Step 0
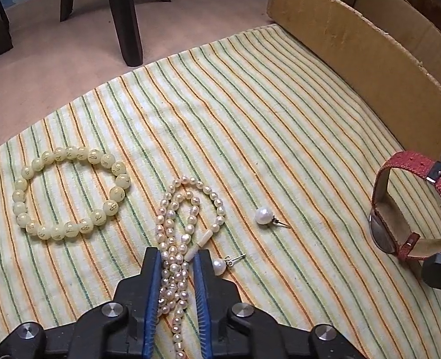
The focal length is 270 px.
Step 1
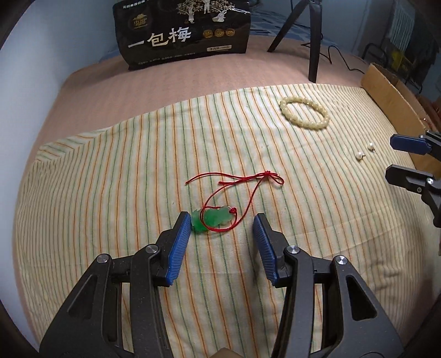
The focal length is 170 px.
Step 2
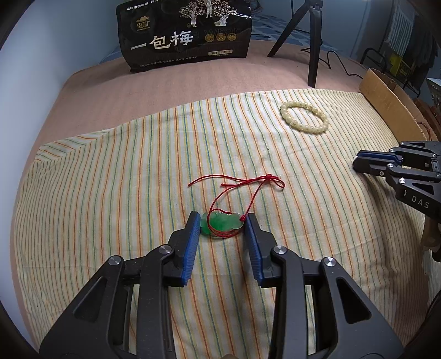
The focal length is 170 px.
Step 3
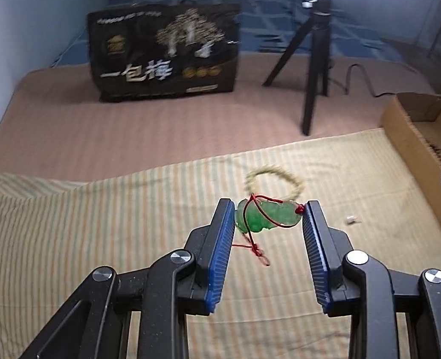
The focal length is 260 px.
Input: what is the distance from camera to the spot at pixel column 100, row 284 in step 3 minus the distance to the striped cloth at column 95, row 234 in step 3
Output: -18.5 centimetres
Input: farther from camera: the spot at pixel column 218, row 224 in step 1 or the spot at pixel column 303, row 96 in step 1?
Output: The spot at pixel column 303, row 96 in step 1
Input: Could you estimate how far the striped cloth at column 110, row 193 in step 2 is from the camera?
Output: 12.6 centimetres
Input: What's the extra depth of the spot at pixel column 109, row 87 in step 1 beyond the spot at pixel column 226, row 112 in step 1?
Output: 4.8 centimetres
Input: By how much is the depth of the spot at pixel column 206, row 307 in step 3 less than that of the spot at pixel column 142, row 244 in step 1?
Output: 3.5 centimetres
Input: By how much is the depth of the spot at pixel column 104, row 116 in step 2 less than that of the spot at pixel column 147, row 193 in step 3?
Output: 11.0 centimetres
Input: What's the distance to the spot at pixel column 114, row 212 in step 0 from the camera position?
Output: 11.9 centimetres
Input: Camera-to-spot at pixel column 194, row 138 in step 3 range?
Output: 34.8 centimetres
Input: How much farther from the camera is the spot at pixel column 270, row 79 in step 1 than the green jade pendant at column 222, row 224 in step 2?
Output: 9.7 centimetres
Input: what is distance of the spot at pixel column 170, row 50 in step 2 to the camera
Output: 22.7 centimetres
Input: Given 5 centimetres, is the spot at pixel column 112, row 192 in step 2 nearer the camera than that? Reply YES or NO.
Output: NO
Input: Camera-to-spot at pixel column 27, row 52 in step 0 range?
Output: 18.1 centimetres
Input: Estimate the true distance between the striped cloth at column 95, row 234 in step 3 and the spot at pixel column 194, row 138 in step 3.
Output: 17.8 centimetres
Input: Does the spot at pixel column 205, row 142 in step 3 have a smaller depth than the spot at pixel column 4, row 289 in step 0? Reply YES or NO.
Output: NO
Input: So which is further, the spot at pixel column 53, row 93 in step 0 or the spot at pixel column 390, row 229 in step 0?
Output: The spot at pixel column 53, row 93 in step 0
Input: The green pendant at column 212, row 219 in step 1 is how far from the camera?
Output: 11.8 centimetres
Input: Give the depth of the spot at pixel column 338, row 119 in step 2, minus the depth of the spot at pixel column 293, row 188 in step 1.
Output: 5.3 centimetres
